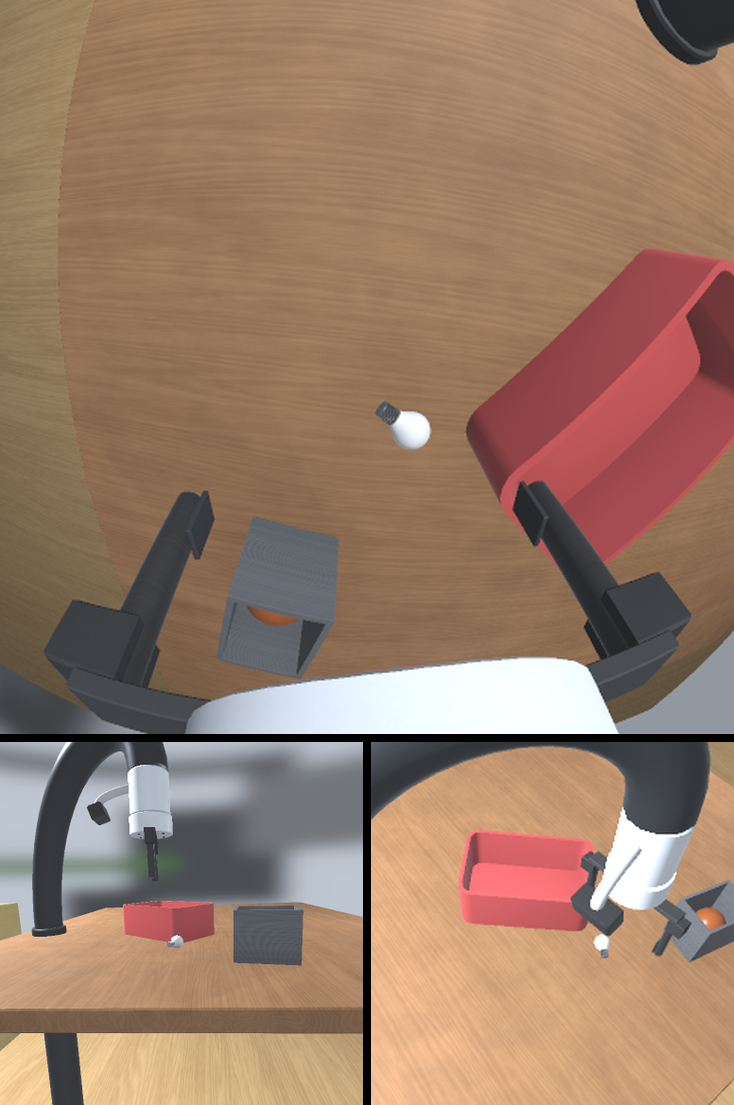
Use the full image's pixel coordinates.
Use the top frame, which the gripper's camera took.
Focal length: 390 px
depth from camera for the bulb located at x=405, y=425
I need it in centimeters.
25

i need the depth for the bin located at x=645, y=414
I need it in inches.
11

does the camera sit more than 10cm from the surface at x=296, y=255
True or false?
true

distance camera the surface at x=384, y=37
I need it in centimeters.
19

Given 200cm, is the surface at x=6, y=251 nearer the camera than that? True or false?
true

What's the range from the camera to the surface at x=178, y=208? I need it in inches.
9

